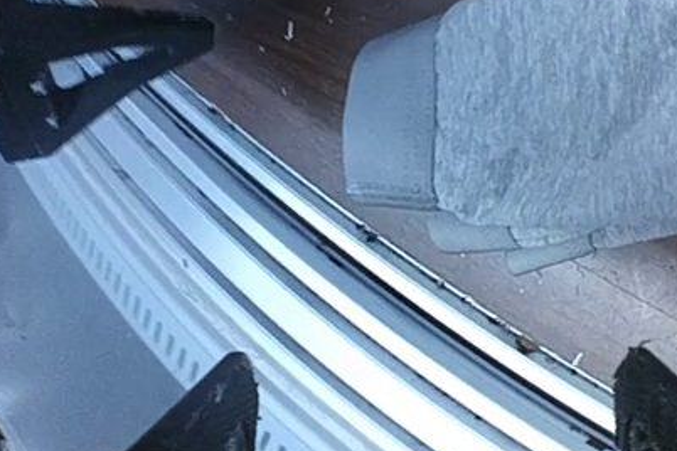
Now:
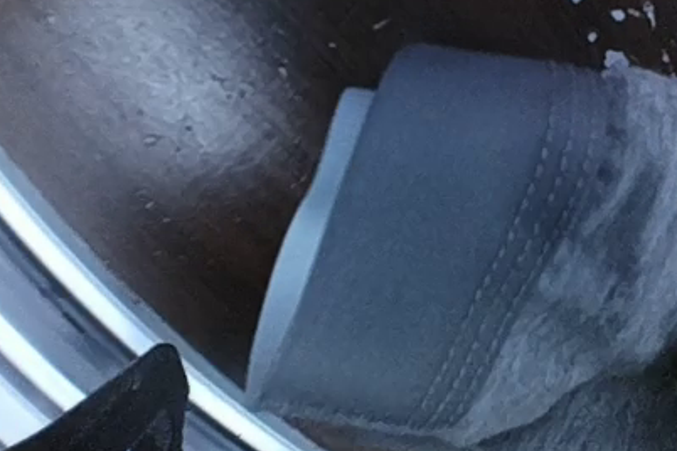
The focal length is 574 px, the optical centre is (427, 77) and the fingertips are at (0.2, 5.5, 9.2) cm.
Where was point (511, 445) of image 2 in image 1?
[472, 210]
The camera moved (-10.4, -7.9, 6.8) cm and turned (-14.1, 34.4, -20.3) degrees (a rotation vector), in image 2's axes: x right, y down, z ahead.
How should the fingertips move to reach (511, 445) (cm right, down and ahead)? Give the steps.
Match in image 1: (472, 210)
Lens distortion: too large to triangulate
Estimated depth ≈ 8.4 cm
Right of the camera ≈ 1.4 cm
Down from the camera ≈ 6.3 cm
Offset = (right, down, depth) - fingertips = (1.4, 6.3, 8.4) - (0.2, 5.5, 9.2) = (1.2, 0.8, -0.8) cm
If I closed now, would that point be between the fingertips? yes
